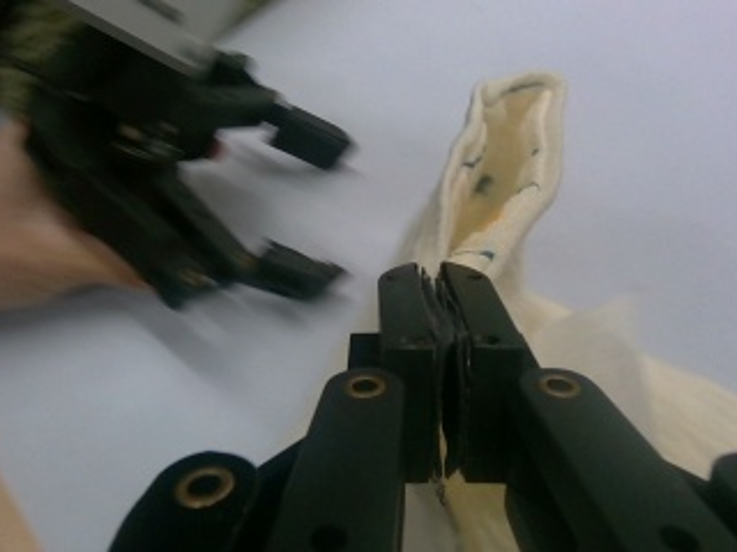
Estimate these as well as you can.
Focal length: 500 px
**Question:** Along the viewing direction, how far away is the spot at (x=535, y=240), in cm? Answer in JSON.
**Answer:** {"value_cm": 23.2}

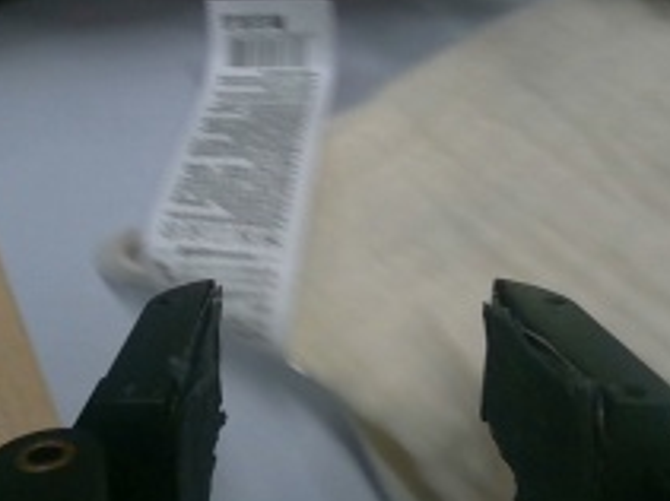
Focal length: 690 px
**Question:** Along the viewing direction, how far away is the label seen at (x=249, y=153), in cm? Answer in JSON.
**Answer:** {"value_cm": 16.8}

